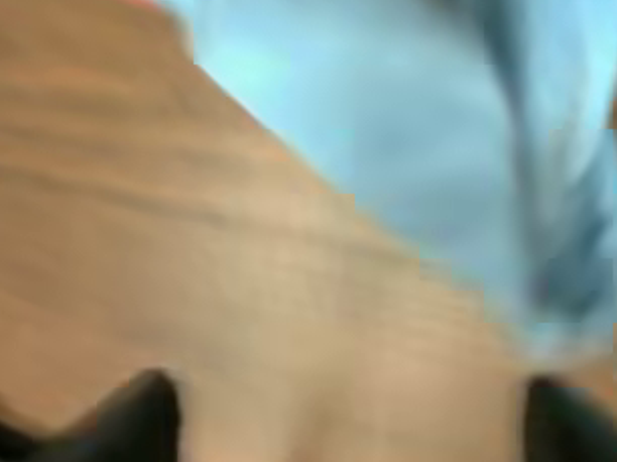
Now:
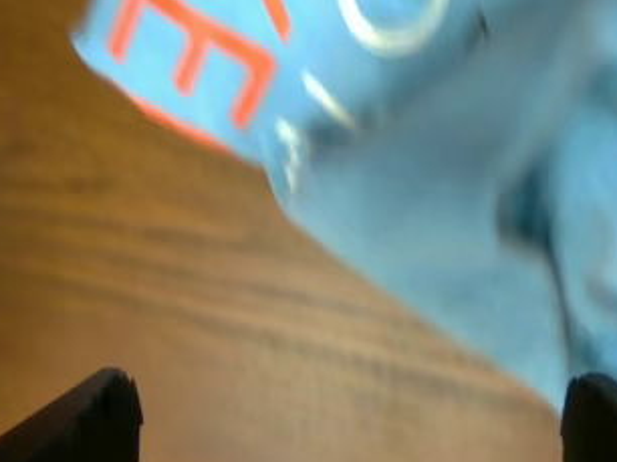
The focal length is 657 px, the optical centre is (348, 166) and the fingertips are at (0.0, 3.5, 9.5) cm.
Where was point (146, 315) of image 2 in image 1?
[69, 198]
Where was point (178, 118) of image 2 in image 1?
out of view
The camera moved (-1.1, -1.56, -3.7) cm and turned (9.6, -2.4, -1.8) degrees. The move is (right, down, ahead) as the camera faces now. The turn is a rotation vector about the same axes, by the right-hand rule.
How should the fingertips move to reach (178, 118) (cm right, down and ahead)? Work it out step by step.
Same point in image 1: out of view, so can't triangulate
Depth by eye: about 23.8 cm
Right of the camera = (x - centre x) * depth / focal length = (178 - 348) * 23.8 / 657 = -6.2 cm
Down from the camera = (y - centre y) * depth / focal length = (118 - 166) * 23.8 / 657 = -1.7 cm
Offset = (right, down, depth) - fingertips = (-6.2, -1.7, 23.8) - (0.0, 3.5, 9.5) = (-6.2, -5.2, 14.3) cm
Between the fingers? no
